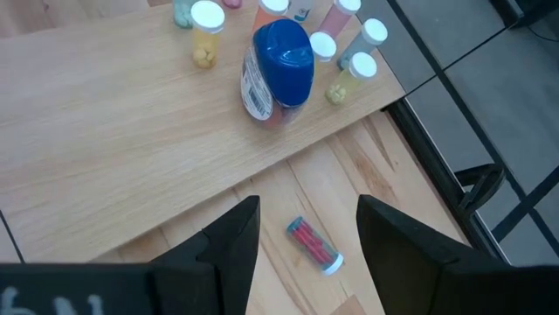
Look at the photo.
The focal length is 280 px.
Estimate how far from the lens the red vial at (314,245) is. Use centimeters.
about 29.5 cm
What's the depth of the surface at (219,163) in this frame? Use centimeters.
about 25.9 cm
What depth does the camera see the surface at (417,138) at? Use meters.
about 0.382 m
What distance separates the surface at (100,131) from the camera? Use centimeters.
about 23.5 cm
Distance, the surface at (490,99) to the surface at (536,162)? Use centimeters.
about 49.3 cm
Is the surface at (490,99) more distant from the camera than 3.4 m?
no
